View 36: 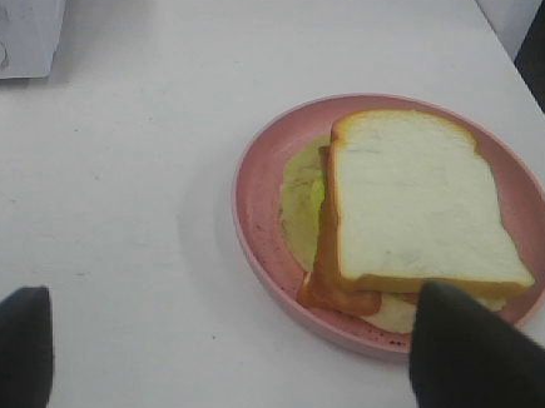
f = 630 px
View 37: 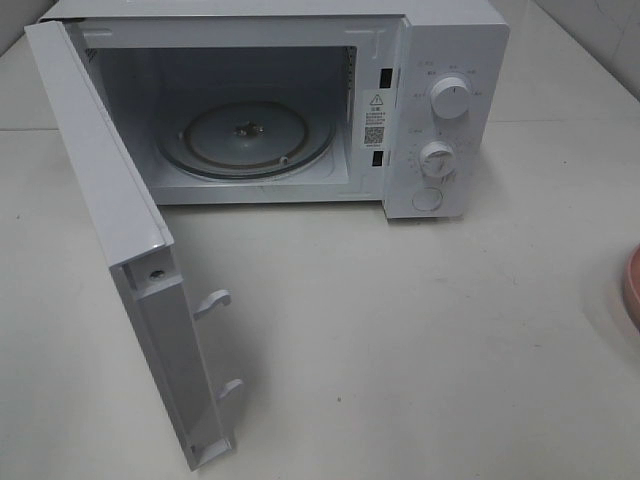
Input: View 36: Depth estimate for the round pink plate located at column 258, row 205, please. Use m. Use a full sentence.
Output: The camera depth at the round pink plate located at column 258, row 205 is 0.436m.
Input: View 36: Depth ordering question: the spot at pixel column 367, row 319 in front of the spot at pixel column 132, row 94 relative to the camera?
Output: yes
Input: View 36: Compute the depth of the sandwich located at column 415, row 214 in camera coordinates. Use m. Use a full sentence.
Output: The image puts the sandwich located at column 415, row 214 at a depth of 0.387m.
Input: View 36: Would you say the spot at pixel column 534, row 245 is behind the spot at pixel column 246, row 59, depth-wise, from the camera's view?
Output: no
